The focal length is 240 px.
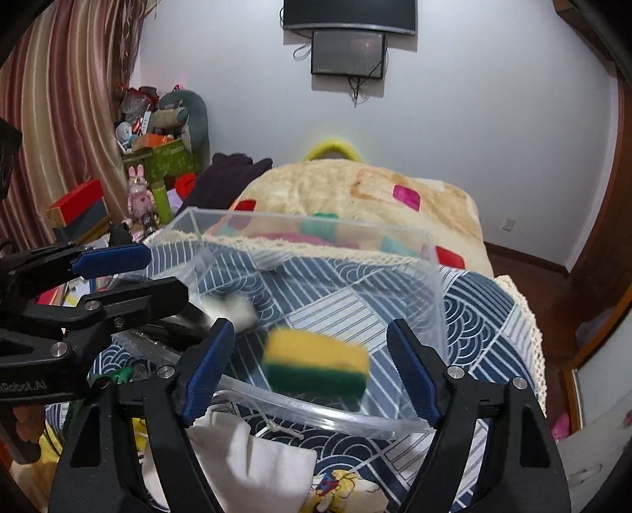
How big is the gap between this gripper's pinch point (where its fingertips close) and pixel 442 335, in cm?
7.5

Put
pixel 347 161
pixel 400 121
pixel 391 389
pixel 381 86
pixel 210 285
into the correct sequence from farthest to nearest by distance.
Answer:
1. pixel 400 121
2. pixel 381 86
3. pixel 347 161
4. pixel 210 285
5. pixel 391 389

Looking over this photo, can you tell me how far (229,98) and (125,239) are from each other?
122.8cm

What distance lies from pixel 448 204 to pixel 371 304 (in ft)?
1.903

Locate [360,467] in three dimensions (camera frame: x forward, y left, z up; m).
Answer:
(0.119, -0.035, -0.139)

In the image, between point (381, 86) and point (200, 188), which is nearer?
point (200, 188)

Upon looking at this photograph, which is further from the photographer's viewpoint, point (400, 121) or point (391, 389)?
point (400, 121)

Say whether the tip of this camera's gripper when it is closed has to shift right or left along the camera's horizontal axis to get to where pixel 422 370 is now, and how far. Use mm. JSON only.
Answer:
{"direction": "right", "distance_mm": 40}

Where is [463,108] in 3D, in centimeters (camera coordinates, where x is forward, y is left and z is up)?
(96.7, -87.8, 86.9)

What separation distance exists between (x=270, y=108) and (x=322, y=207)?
3.655ft

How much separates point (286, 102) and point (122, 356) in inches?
59.50

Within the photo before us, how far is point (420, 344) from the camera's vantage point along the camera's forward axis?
0.289 feet

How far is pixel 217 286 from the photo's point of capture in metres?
0.261

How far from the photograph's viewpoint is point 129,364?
184 mm

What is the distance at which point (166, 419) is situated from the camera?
1.98 inches

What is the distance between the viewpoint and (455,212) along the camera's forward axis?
617 mm

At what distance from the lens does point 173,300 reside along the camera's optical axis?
0.350ft

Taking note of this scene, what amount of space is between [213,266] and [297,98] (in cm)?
135.5

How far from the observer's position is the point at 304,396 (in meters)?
0.154

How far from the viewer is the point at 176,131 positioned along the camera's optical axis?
1326 millimetres

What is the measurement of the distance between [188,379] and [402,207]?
623 millimetres

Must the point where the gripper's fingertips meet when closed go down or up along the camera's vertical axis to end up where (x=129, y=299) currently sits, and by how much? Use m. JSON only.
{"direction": "up", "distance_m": 0.020}

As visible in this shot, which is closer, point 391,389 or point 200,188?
point 391,389

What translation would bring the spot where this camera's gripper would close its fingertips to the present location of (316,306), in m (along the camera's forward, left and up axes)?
(0.103, -0.007, -0.006)

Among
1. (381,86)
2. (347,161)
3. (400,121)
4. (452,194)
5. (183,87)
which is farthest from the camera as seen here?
(183,87)

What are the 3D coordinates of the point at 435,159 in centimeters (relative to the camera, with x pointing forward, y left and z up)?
(122.3, -75.9, 61.2)

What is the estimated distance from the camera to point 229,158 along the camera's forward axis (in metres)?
0.816
